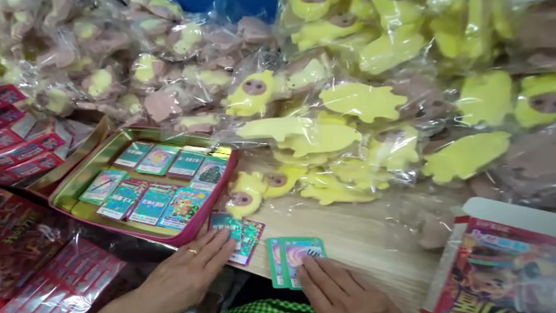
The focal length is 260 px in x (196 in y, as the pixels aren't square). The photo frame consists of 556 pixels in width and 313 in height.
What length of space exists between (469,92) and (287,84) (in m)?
0.249

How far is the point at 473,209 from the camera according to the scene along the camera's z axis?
0.376 metres

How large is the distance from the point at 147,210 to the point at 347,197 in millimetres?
310

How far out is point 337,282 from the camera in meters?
0.290

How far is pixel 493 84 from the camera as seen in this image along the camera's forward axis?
45.0 centimetres

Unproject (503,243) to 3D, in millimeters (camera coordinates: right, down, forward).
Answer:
(238, 129, 334)

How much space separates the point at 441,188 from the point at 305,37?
354 millimetres

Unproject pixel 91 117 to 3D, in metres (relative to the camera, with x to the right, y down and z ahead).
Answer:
(-0.398, -0.114, 0.499)

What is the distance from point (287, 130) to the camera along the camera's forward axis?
15.08 inches

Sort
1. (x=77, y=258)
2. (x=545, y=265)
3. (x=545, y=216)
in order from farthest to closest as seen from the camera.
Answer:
1. (x=77, y=258)
2. (x=545, y=216)
3. (x=545, y=265)

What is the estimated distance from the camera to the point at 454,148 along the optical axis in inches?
16.41

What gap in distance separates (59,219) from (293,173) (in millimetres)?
460

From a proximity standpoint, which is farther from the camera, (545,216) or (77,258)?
(77,258)

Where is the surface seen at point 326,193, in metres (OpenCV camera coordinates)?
(0.069, 0.076, 0.412)

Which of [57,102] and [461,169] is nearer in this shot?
[461,169]

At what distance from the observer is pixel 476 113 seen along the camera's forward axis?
44.1 centimetres

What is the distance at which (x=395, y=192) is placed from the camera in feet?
1.416

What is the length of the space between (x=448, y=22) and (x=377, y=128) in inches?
7.06

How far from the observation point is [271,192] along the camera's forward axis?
1.374ft

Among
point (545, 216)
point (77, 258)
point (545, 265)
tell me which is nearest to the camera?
point (545, 265)

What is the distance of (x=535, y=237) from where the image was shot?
0.337 m

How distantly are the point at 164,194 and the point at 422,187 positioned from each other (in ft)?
1.294

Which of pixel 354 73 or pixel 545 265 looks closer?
pixel 545 265
